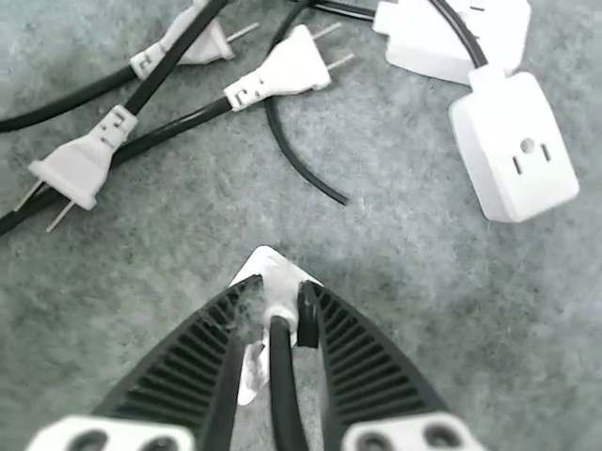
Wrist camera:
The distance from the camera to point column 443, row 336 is 6.5 inches.
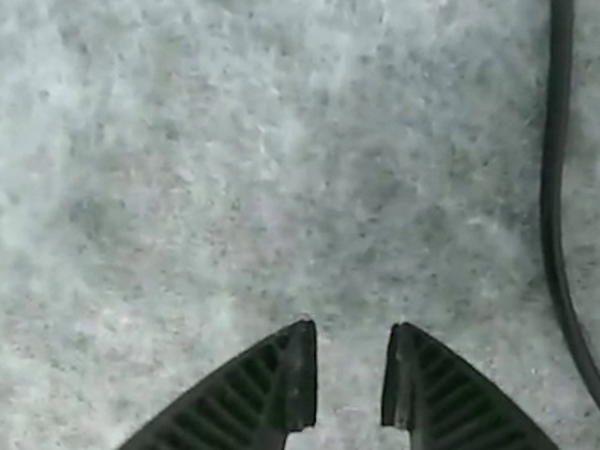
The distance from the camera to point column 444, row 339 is 5.4 inches.
